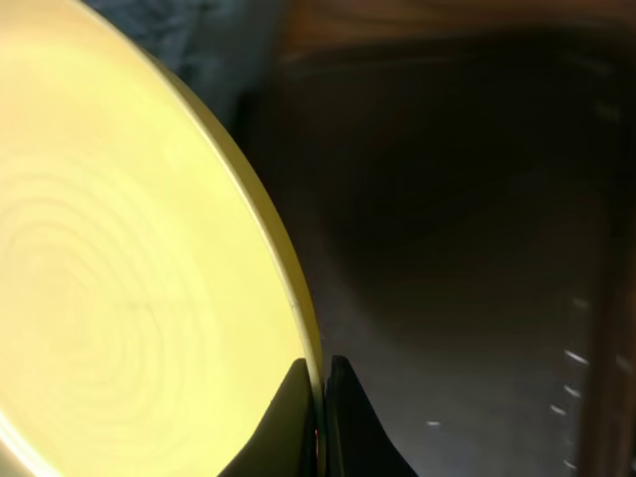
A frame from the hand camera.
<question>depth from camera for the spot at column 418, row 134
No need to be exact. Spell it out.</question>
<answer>Thirty-two centimetres</answer>
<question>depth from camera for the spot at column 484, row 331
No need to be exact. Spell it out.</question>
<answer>Twenty-seven centimetres</answer>
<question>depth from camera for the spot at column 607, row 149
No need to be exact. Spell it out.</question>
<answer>Twenty-six centimetres</answer>
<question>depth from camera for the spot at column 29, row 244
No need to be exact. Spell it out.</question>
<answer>Fourteen centimetres</answer>
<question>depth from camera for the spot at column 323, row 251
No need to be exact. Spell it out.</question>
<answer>Thirty-four centimetres</answer>
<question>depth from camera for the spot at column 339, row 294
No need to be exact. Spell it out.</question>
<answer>Thirty-two centimetres</answer>
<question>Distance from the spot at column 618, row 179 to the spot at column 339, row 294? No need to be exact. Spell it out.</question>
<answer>Nineteen centimetres</answer>
